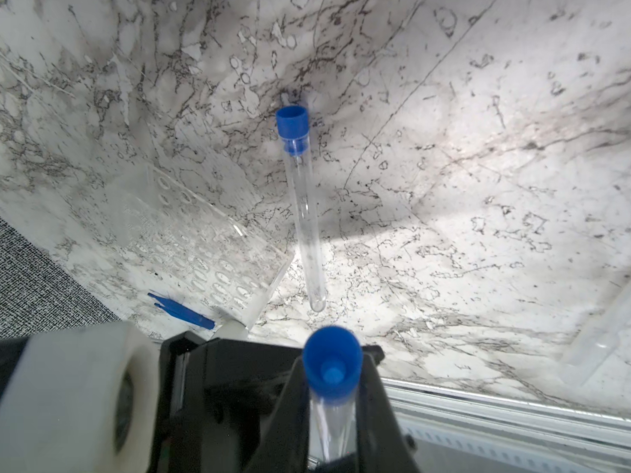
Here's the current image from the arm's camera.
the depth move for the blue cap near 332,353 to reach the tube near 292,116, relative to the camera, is farther
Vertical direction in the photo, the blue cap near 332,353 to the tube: up.
